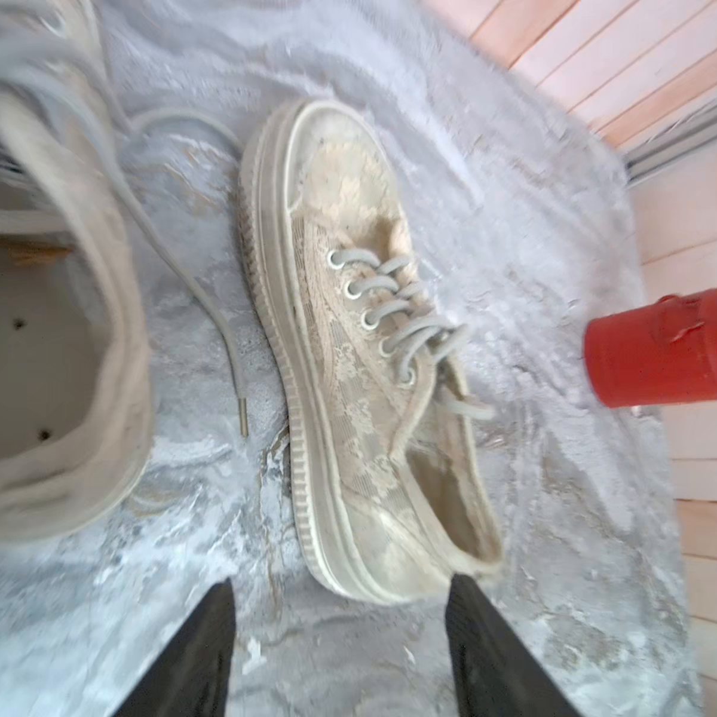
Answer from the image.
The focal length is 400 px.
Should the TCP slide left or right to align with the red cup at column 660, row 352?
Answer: Measured against the claw, the red cup at column 660, row 352 lies right.
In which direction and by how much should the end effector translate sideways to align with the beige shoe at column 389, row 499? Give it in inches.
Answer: Taken left-right from the claw, the beige shoe at column 389, row 499 is located 0.8 inches right.
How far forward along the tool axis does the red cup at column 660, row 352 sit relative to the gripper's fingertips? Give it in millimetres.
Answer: To be level with the red cup at column 660, row 352, the gripper must still advance 253 millimetres.
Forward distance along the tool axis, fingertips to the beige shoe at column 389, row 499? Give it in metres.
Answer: The along-axis distance from the fingertips to the beige shoe at column 389, row 499 works out to 0.070 metres.
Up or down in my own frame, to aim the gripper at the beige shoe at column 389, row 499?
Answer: In the gripper's own frame, the vertical direction toward the beige shoe at column 389, row 499 is down.
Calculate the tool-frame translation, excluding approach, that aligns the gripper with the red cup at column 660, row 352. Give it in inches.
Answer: To line the gripper up with the red cup at column 660, row 352 in its own frame, it should move 10.9 inches right and 2.3 inches down.
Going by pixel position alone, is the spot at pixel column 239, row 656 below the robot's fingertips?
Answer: Yes.
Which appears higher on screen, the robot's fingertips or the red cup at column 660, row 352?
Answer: In the image, the red cup at column 660, row 352 appears higher than the robot's fingertips.
